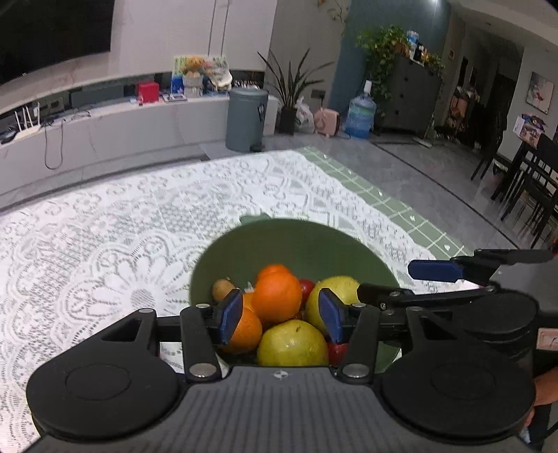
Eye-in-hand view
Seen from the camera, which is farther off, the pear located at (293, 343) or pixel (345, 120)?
pixel (345, 120)

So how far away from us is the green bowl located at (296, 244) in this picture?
roughly 30.6 cm

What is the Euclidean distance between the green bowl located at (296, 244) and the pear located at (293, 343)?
roughly 13.1 cm

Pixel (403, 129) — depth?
roughly 277.2 cm

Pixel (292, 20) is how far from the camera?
roughly 159.2 cm

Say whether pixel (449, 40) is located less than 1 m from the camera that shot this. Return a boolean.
false

